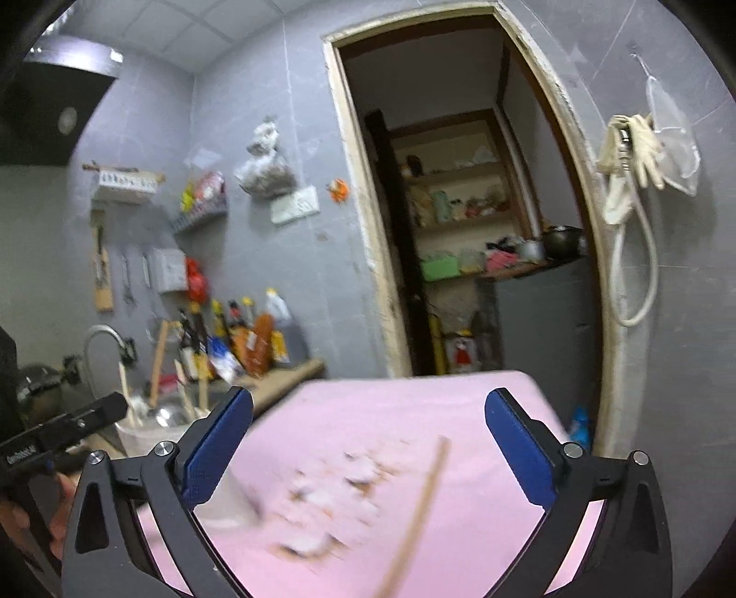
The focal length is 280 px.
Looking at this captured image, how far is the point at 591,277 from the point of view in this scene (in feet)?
2.312

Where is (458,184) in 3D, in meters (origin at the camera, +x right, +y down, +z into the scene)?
(0.696, -0.916, 1.894)

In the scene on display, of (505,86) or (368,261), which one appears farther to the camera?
(505,86)

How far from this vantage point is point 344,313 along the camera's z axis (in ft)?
2.798

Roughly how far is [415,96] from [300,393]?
214.2 centimetres

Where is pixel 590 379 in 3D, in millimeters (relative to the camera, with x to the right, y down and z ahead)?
(996, 317, 924)

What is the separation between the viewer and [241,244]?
0.942m

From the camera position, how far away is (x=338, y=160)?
79.3 cm

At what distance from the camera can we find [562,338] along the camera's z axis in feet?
3.177

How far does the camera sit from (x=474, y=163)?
174.1 cm

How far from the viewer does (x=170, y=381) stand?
78.8 cm

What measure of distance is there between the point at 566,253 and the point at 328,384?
108.8 cm

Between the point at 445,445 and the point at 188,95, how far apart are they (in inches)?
68.39

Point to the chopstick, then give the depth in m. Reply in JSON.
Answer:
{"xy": [421, 511], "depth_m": 0.208}

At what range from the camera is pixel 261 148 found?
0.777 m

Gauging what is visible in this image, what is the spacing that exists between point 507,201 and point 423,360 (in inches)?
50.93

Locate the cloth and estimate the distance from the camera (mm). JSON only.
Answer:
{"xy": [377, 414], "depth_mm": 426}

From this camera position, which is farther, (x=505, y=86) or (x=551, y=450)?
(x=505, y=86)

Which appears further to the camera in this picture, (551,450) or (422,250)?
(422,250)

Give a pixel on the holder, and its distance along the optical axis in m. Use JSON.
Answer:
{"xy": [142, 435], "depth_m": 0.184}
